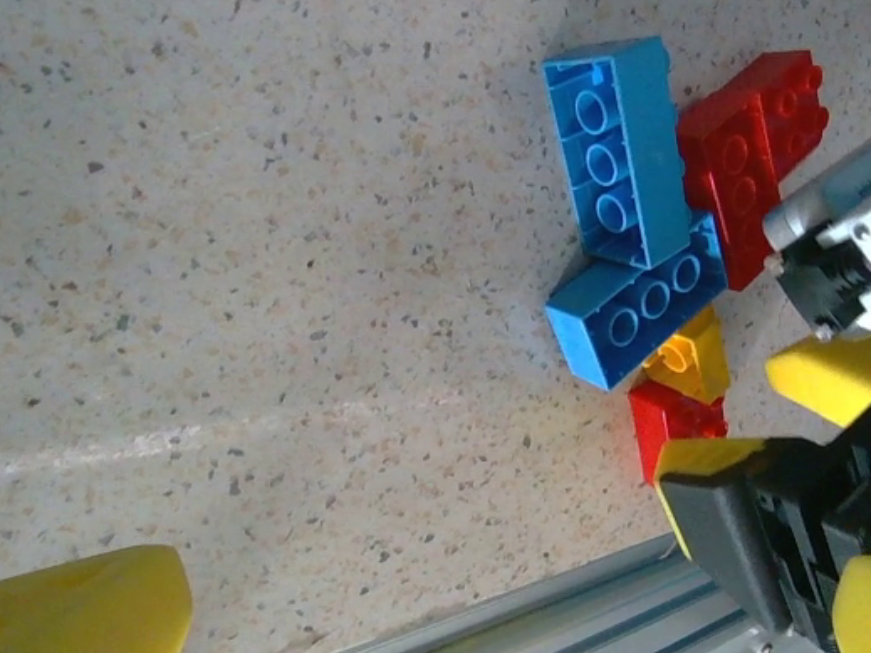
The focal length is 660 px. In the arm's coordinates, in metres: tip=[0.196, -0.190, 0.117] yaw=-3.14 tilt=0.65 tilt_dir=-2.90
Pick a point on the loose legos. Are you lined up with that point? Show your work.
Loose legos: at (635, 306)
Spot straight below the gripper: (276, 370)
Gap right in the image ≈ 0.113 m
Gap up in the image ≈ 0.005 m
Image right, in the arm's axes = (cos(yaw), sin(yaw)) = (cos(-3.14), sin(-3.14)) = (-1.000, -0.002)
Image up, in the arm's axes = (-sin(yaw), cos(yaw)) = (0.002, -1.000)
Move = gap right * image right + gap up * image up = 0.113 * (-1.000, -0.002) + 0.005 * (0.002, -1.000) = (-0.113, -0.005) m
Target = tip + move = (0.196, -0.190) + (-0.113, -0.005) = (0.083, -0.195) m
Distance to move = sqrt((-0.113)^2 + (-0.005)^2) = 0.113 m
Lined up (within 0.02 m)? 0.113 >= 0.02, so no
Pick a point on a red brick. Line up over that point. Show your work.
Red brick: at (754, 163)
Spot straight below the gripper: (276, 370)
Gap right in the image ≈ 0.164 m
Gap up in the image ≈ 0.050 m
Image right, in the arm's axes = (cos(yaw), sin(yaw)) = (cos(-3.14), sin(-3.14)) = (-1.000, -0.002)
Image up, in the arm's axes = (-sin(yaw), cos(yaw)) = (0.002, -1.000)
Move = gap right * image right + gap up * image up = 0.164 * (-1.000, -0.002) + 0.050 * (0.002, -1.000) = (-0.164, -0.050) m
Target = tip + move = (0.196, -0.190) + (-0.164, -0.050) = (0.032, -0.240) m
Distance to move = sqrt((-0.164)^2 + (-0.050)^2) = 0.171 m
Lined up before moving (within 0.02 m)? 0.171 >= 0.02, so no
